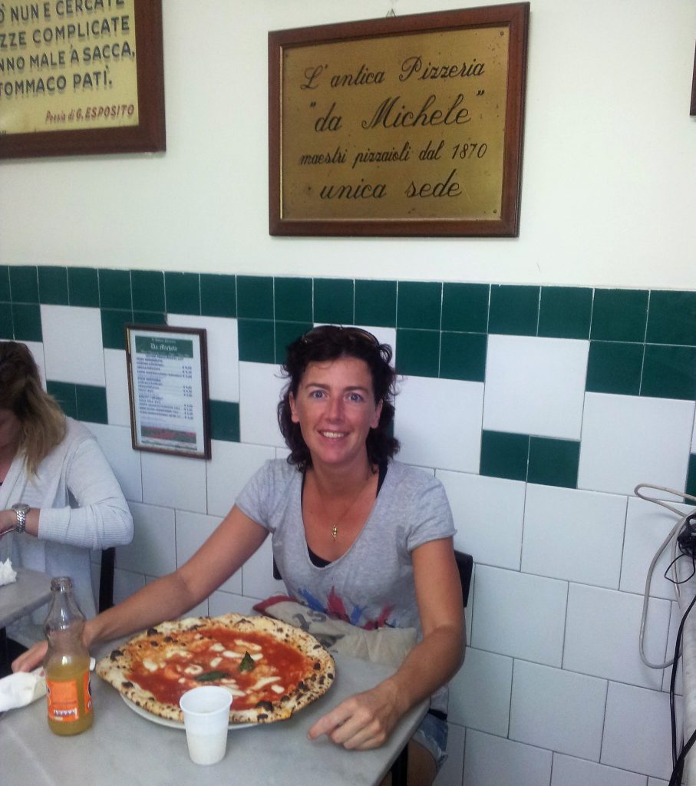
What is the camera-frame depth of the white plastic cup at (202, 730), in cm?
98.1
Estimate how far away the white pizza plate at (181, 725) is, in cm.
105.6
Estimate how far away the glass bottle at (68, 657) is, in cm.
107.3
